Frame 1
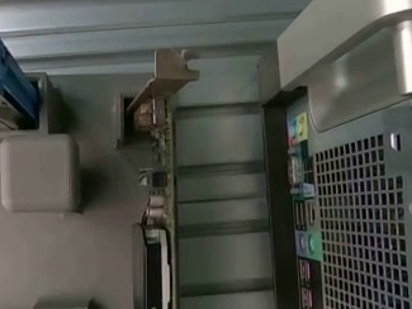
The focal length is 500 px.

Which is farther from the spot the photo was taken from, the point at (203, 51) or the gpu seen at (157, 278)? The point at (203, 51)
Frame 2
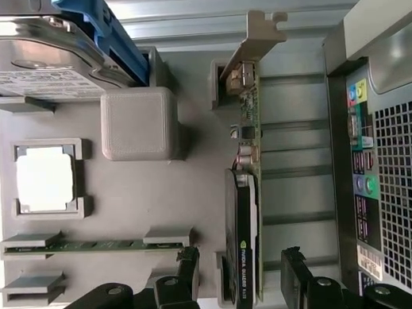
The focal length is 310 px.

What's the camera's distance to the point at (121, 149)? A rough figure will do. 13 centimetres
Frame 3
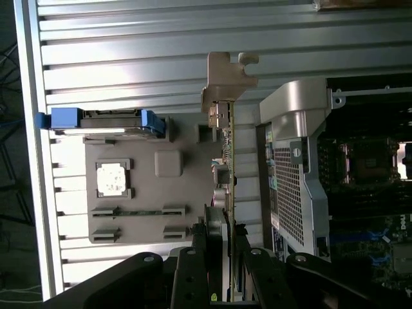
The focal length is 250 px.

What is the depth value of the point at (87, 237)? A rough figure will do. 42 centimetres
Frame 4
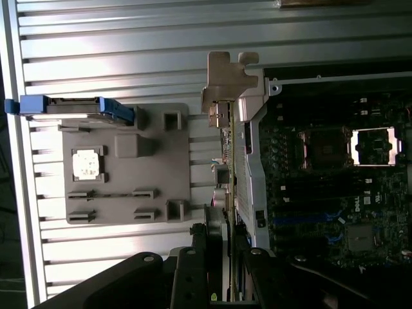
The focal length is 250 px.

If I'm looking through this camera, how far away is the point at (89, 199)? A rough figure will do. 43 centimetres
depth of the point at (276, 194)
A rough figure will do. 43 centimetres
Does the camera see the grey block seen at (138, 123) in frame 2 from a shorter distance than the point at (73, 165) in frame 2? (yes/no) Yes
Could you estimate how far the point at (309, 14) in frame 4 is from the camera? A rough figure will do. 45 centimetres
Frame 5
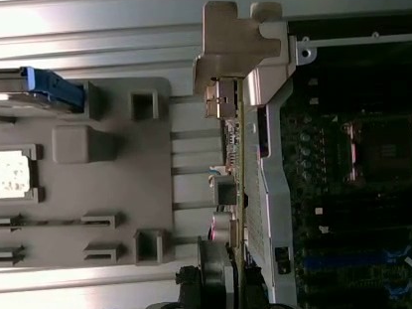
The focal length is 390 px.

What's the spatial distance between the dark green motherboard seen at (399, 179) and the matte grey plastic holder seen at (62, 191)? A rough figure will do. 37 centimetres
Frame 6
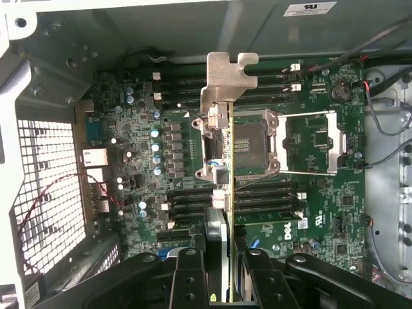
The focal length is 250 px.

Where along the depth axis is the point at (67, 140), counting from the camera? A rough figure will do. 23 centimetres
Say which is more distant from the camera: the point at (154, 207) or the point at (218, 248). The point at (154, 207)
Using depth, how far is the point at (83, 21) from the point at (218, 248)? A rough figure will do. 16 centimetres
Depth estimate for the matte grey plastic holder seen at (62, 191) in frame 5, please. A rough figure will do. 43 centimetres
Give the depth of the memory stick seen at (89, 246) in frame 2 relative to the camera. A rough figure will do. 25 centimetres
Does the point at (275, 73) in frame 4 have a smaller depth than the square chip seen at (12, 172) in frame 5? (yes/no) Yes
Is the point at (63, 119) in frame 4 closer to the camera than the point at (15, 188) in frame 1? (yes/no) No
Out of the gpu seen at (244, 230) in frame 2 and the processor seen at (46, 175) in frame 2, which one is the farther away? The processor
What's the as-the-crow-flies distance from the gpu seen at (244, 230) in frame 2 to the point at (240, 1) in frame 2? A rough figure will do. 20 centimetres
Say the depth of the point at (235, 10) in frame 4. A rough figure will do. 44 centimetres
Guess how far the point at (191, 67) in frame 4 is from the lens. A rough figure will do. 44 centimetres
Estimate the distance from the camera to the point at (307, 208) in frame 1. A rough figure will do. 31 centimetres
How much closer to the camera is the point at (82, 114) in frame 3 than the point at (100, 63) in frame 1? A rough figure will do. 8 centimetres
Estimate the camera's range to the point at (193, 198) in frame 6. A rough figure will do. 28 centimetres
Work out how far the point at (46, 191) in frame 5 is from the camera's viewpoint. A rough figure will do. 43 centimetres
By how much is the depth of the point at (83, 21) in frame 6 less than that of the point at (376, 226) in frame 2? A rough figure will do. 5 centimetres
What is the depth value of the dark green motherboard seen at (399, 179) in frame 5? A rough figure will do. 43 centimetres
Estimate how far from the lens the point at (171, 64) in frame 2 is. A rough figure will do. 27 centimetres
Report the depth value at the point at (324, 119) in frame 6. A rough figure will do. 28 centimetres
